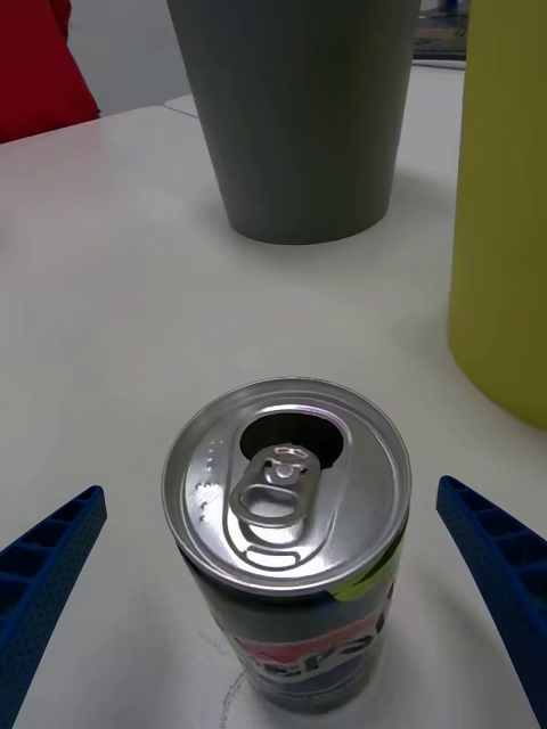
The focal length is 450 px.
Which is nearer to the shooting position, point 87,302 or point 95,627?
point 95,627

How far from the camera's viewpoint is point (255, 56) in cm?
28.5

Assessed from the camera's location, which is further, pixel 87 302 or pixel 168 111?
pixel 168 111

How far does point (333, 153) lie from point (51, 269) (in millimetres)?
257

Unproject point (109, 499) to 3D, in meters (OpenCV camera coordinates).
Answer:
(-0.074, 0.061, 0.208)

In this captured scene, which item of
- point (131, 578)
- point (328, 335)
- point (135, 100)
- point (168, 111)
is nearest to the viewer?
point (131, 578)

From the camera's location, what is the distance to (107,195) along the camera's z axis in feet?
1.71

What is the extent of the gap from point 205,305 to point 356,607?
0.26m

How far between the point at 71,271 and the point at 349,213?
0.791ft

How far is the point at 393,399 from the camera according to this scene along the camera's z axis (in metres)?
0.24

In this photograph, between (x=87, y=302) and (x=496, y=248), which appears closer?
(x=496, y=248)

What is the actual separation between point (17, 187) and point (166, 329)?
42.3 cm

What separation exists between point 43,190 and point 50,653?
0.55 metres

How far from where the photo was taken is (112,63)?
60.88 inches

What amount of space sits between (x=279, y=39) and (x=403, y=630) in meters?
0.32

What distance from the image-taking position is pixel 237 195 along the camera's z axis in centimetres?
37.8

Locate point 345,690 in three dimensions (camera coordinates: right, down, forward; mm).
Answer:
(23, 95, 130)

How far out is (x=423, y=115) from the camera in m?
0.62

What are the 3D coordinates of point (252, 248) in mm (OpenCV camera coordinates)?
(-14, -103, 386)

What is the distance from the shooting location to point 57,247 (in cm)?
42.7

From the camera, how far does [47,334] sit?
1.038ft

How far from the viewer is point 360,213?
0.37 meters

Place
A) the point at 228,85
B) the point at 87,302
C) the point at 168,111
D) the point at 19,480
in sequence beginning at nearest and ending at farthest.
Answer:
the point at 19,480
the point at 228,85
the point at 87,302
the point at 168,111
